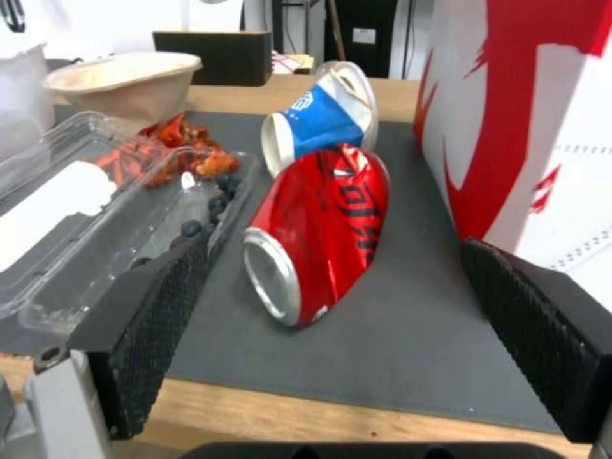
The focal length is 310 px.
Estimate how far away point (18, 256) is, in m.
0.210
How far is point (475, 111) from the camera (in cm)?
23.9
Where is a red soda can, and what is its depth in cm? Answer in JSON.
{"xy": [313, 231], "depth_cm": 21.4}
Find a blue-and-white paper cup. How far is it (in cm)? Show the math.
Position in the image: (335, 113)
Edges: (261, 130), (374, 99)
Span in the image = √((374 - 261)² + (130 - 99)²) = 117 px
Physical span ≈ 12.9 cm
Distance = focal length × physical span / span in the image = 310 × 12.9 / 117 = 34.2 cm
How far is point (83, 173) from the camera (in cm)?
29.2
